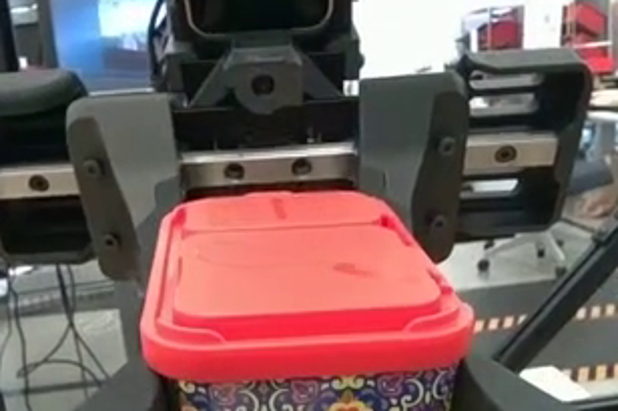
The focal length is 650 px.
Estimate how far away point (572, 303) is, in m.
0.525
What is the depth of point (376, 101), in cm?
16.5
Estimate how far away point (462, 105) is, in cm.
16.5
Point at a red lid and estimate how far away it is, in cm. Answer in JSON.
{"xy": [297, 287], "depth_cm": 9.2}
